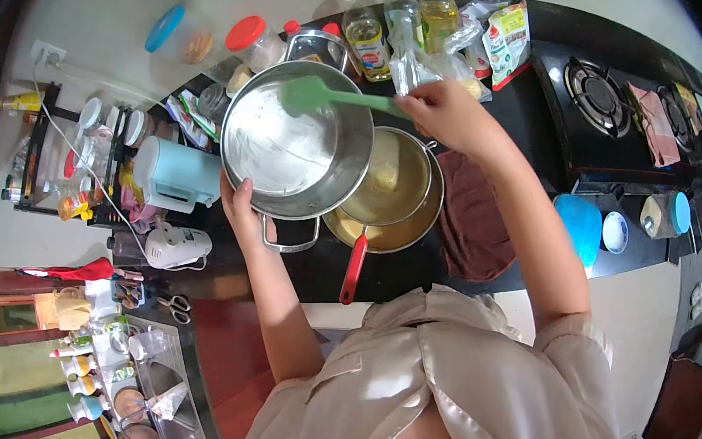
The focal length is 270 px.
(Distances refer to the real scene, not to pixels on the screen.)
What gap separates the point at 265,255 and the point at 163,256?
44.6cm

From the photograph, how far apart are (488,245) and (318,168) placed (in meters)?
0.38

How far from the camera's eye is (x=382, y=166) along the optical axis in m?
0.52

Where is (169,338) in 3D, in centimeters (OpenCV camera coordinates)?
(-68.8, 43.4, 77.1)

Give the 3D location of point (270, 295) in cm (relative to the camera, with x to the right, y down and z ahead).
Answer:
(-11.3, 10.6, 35.5)

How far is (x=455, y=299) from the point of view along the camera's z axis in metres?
0.42

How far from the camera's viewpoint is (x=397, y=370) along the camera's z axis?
0.698ft

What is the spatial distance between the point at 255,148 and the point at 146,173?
0.35 metres

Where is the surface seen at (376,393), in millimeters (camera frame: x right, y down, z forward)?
(23, 148, 196)

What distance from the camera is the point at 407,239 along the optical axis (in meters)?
0.52

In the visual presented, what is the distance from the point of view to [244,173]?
1.263 feet

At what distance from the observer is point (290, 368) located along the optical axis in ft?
1.16

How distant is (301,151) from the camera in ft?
1.39

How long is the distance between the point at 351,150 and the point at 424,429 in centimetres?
38.3

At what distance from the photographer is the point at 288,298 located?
0.37 m

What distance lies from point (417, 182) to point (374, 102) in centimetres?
21.4

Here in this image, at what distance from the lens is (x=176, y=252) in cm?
60.5
